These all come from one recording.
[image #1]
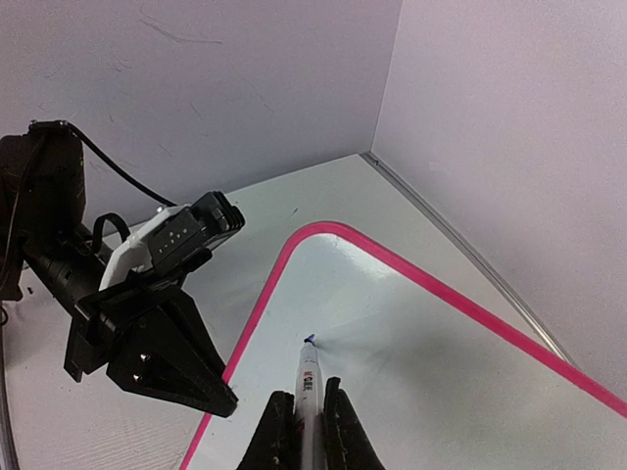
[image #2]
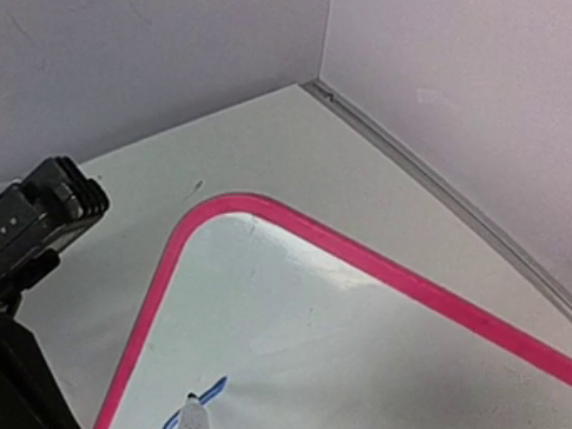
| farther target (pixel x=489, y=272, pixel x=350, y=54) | Pixel x=350, y=54. |
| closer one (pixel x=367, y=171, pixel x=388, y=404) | Pixel x=388, y=404. |
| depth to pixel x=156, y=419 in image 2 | 18 cm. |
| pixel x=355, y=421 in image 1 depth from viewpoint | 7 cm. |
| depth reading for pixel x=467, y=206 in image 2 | 60 cm. |
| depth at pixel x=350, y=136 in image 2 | 63 cm. |
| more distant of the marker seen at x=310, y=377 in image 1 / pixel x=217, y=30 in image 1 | Pixel x=217, y=30 in image 1. |
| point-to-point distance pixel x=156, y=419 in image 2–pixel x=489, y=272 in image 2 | 41 cm. |
